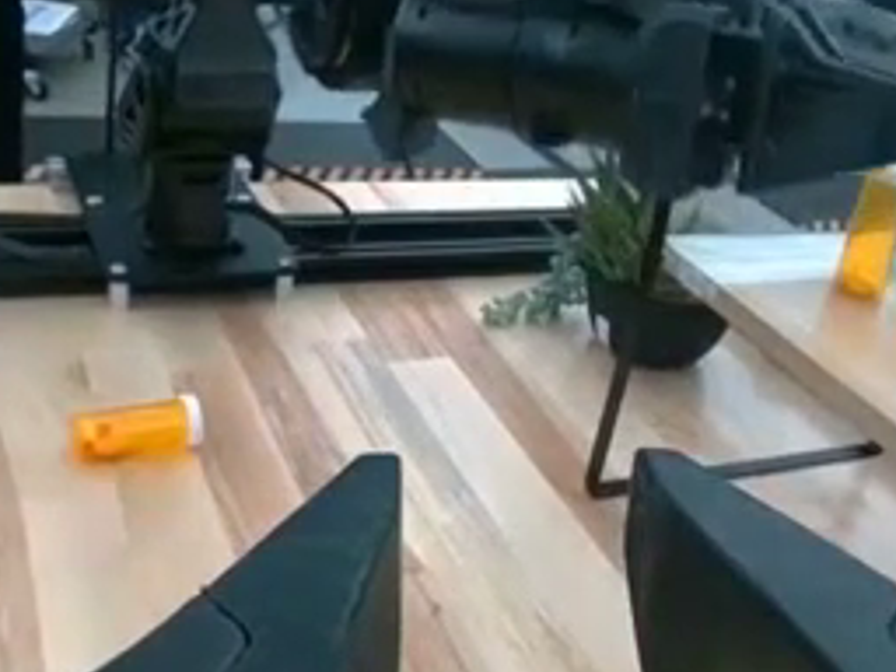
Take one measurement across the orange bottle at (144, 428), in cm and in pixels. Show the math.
Actual size ≈ 6.2 cm
Edges: (75, 435), (200, 423)
Apparent size = √((200 - 75)² + (435 - 423)²) = 126 px
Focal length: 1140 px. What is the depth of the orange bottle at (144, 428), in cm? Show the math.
Distance from the camera = focal length × actual size / apparent size = 1140 × 6.2 / 126 = 56.1 cm
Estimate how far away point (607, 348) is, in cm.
75.4
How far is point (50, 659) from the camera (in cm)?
44.9
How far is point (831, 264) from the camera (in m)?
0.537
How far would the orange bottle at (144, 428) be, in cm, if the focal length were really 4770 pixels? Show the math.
Distance from the camera = focal length × actual size / apparent size = 4770 × 6.2 / 126 = 234.7 cm
